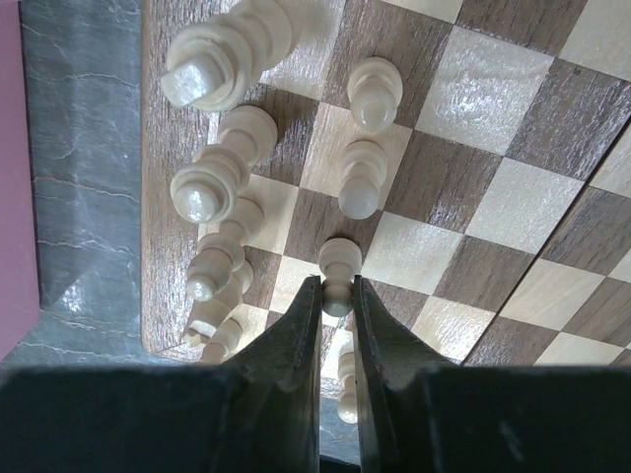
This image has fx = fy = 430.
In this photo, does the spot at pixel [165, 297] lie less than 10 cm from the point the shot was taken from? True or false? false
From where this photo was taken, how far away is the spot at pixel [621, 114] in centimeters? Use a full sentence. In camera coordinates, the spot at pixel [621, 114] has a depth of 11.7 cm.
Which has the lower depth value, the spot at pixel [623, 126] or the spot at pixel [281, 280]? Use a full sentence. From the camera's viewpoint, the closer of the spot at pixel [623, 126] and the spot at pixel [281, 280] is the spot at pixel [623, 126].
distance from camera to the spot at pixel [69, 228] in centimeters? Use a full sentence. From the lens, the spot at pixel [69, 228] is about 20.5 cm away.
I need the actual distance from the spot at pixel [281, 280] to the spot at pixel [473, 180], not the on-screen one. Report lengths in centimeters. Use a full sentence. The distance separating the spot at pixel [281, 280] and the spot at pixel [473, 180] is roughly 8.3 cm.
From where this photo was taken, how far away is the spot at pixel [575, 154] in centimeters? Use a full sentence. The distance between the lens and the spot at pixel [575, 154] is 12.5 cm.
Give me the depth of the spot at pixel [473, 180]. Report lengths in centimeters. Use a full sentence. From where the picture was taken, the spot at pixel [473, 180] is about 13.5 cm away.
